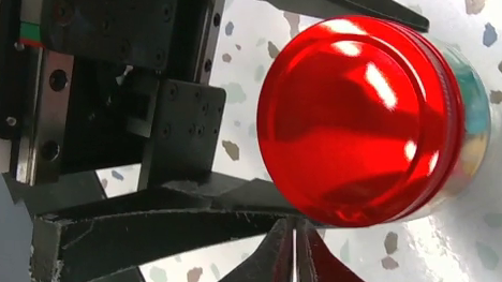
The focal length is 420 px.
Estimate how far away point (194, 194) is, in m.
0.153
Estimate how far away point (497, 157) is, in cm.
22.4
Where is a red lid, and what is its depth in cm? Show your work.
Pixel: (360, 104)
Edge pixels: (360, 16), (360, 225)
Size in the image = 225 - 16 = 209 px
Actual size ≈ 6.0 cm
Depth = focal length * actual size / size in the image = 420 * 6.0 / 209 = 12.1 cm
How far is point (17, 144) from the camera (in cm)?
11.5
